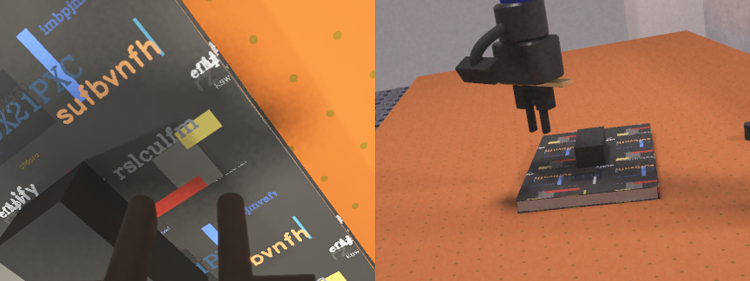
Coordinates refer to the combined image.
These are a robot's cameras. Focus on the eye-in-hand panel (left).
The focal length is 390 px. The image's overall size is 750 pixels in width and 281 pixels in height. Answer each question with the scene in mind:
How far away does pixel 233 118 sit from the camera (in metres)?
0.150

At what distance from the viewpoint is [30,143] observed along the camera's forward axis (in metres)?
0.160

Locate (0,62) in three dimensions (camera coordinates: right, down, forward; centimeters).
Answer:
(-6.6, -2.7, 14.6)

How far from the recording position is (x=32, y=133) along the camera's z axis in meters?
0.158

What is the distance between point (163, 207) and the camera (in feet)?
0.559

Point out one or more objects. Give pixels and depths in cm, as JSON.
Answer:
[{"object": "block", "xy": [82, 250], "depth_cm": 14.6}, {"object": "book", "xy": [104, 89], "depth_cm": 14.8}]

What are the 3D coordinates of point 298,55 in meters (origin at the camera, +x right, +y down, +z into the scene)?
(0.045, -0.034, 0.154)

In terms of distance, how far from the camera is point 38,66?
5.73 inches

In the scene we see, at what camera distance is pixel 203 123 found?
0.152 meters

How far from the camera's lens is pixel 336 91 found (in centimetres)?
16.0

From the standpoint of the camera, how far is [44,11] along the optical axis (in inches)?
5.39
